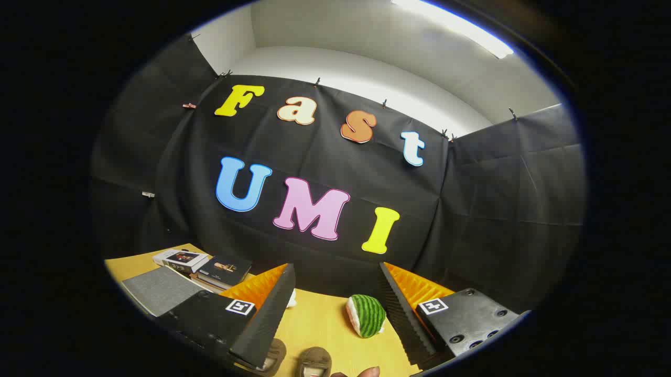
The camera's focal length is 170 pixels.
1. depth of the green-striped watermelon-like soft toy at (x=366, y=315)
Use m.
0.450
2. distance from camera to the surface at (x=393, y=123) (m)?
1.110
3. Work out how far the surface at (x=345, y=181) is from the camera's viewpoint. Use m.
0.979
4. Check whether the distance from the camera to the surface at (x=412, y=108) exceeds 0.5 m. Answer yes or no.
yes
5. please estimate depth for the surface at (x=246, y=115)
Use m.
0.887
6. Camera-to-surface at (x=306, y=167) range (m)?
0.940
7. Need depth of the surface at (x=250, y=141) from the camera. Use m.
0.879
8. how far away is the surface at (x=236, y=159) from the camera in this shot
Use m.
0.856
